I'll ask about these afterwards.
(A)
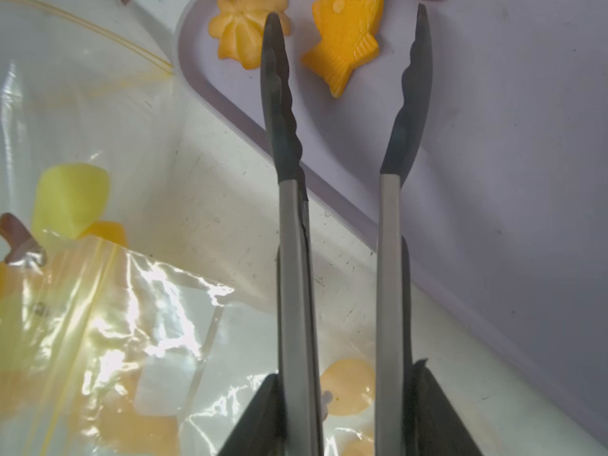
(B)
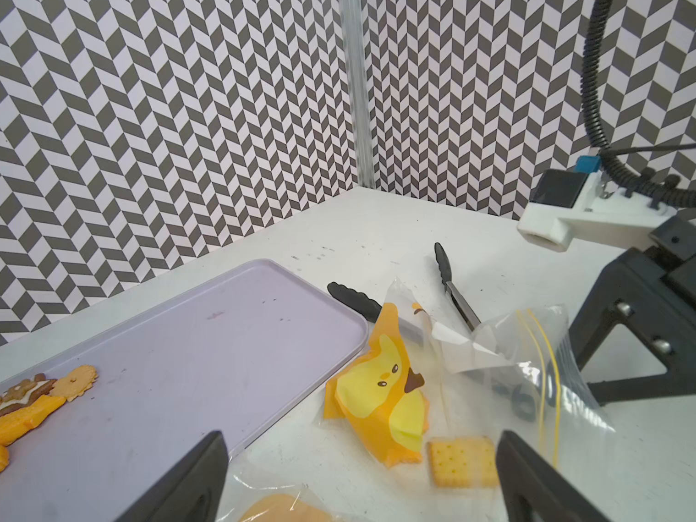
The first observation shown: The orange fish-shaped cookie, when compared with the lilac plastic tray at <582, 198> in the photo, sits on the left.
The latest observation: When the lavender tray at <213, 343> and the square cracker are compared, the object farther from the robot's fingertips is the lavender tray.
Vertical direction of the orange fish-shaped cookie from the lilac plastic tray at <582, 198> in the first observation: up
